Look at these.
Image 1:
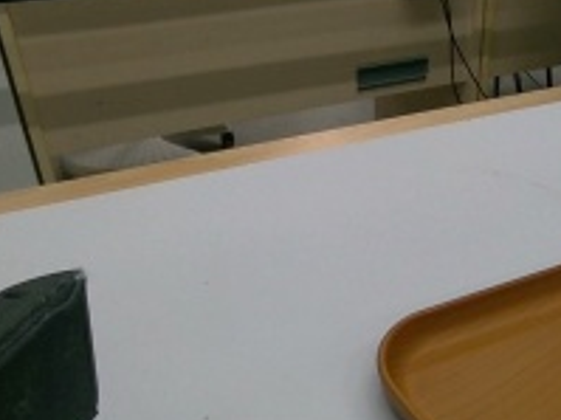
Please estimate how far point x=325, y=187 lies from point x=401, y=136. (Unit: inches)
In the real scene, point x=325, y=187 and point x=401, y=136 are separated by 4.1 inches, point to point.
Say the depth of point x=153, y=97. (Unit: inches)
In this image, the depth of point x=153, y=97 is roughly 55.9 inches.
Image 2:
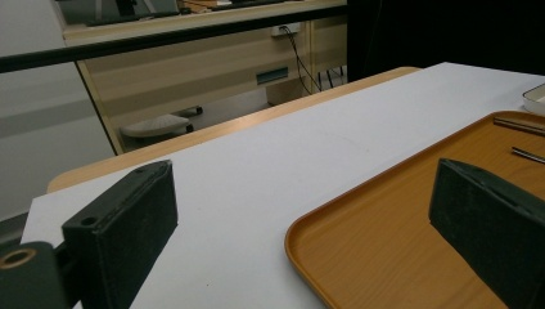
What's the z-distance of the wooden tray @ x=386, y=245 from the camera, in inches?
The wooden tray @ x=386, y=245 has a depth from the camera of 8.4 inches.
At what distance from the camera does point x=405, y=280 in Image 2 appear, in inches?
The camera sees point x=405, y=280 in Image 2 at a depth of 7.4 inches.
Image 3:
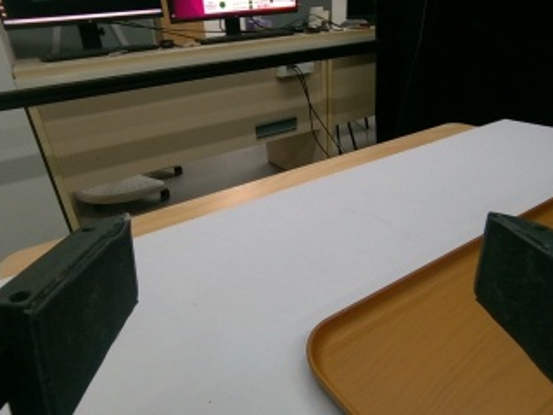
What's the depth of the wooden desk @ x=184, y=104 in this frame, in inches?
The camera sees the wooden desk @ x=184, y=104 at a depth of 54.3 inches.
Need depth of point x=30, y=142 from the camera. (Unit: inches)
As far as I can tell, point x=30, y=142 is 44.8 inches from the camera.
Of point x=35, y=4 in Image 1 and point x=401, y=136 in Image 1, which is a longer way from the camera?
Between point x=35, y=4 in Image 1 and point x=401, y=136 in Image 1, the more distant from the lens is point x=35, y=4 in Image 1.
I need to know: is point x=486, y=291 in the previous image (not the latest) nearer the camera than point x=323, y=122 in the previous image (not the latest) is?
Yes.
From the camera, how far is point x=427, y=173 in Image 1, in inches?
The depth at point x=427, y=173 in Image 1 is 15.4 inches.
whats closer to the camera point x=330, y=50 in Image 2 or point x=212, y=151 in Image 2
Of point x=330, y=50 in Image 2 and point x=212, y=151 in Image 2, the camera is closer to point x=212, y=151 in Image 2.
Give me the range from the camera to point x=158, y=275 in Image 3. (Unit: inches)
Relative to the camera, point x=158, y=275 in Image 3 sits at a depth of 13.1 inches.
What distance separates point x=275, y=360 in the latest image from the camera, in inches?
From where the picture was taken, point x=275, y=360 in the latest image is about 9.5 inches away.
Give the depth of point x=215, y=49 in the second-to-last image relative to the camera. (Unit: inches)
The depth of point x=215, y=49 in the second-to-last image is 53.2 inches.
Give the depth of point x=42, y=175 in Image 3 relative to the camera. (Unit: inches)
As far as I can tell, point x=42, y=175 in Image 3 is 46.7 inches from the camera.
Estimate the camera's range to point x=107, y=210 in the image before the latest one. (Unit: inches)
Seen from the camera, point x=107, y=210 in the image before the latest one lies at a depth of 2.5 inches.
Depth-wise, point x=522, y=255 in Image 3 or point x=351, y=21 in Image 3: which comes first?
Between point x=522, y=255 in Image 3 and point x=351, y=21 in Image 3, the lens is nearest to point x=522, y=255 in Image 3.
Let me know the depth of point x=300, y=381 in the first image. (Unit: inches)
Point x=300, y=381 in the first image sits 8.8 inches from the camera.
